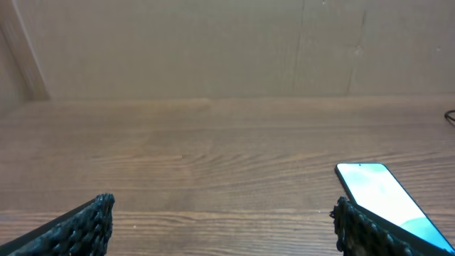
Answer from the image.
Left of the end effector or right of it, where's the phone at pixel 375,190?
Right.
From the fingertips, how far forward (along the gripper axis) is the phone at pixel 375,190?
17.3 cm.
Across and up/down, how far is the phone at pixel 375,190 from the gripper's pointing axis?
Right 20.1 cm; down 14.2 cm.
